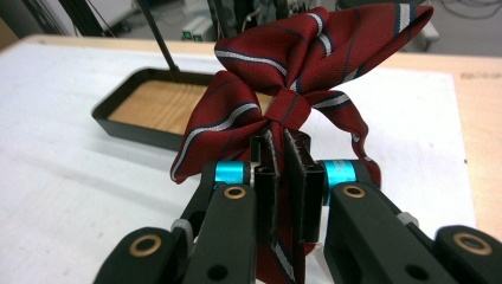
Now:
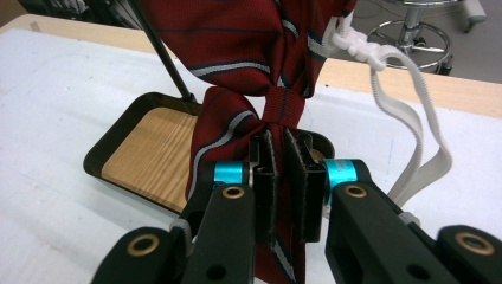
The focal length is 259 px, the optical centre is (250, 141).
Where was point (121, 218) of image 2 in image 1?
[120, 153]
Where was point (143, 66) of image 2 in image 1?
[138, 59]
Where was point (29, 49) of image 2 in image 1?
[39, 56]
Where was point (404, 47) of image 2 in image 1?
hidden
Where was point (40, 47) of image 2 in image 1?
[49, 54]
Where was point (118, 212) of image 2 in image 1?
[118, 150]
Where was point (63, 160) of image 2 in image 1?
[71, 124]
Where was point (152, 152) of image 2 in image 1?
[144, 108]
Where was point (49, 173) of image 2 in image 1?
[60, 133]
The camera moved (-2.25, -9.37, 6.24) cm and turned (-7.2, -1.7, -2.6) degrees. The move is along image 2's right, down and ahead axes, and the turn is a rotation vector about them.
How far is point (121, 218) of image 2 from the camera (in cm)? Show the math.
Match in image 1: (120, 153)
Lens distortion: small
Corrected for the turn = (120, 153) rotated by (7.2, 1.7, 2.6) degrees = (129, 115)
Shift in y = 115 - 218 = -103 px
Pixels from centre = 115 - 141 = -26 px
Depth = (focal length * move down - pixels from centre * move ahead) / shift = (259 * (-9.37) - (-26) * 6.24) / (-103) = (-2426.83 - (-162.24)) / (-103) = -2264.59 / (-103) = 22.0 cm
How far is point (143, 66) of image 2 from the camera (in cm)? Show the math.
Match in image 1: (138, 59)
Lens distortion: small
Corrected for the turn = (138, 59) rotated by (7.2, 1.7, 2.6) degrees = (146, 18)
Shift in y = 18 - 66 = -48 px
Pixels from centre = 18 - 141 = -123 px
Depth = (focal length * move down - pixels from centre * move ahead) / shift = (259 * (-9.37) - (-123) * 6.24) / (-48) = (-2426.83 - (-767.52)) / (-48) = -1659.31 / (-48) = 34.6 cm
